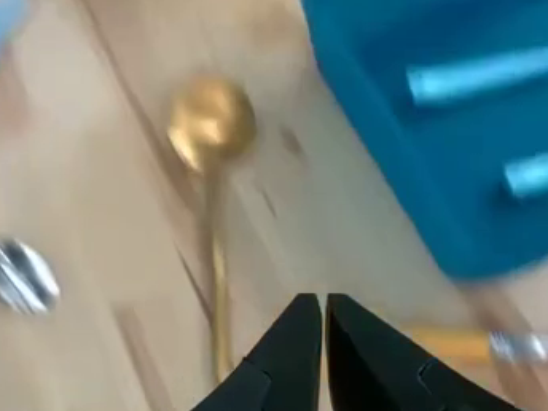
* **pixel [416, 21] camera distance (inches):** 12.7
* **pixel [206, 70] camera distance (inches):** 12.7
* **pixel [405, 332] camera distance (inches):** 9.9
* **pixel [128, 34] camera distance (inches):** 13.3
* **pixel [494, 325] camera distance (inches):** 9.9
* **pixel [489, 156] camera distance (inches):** 11.3
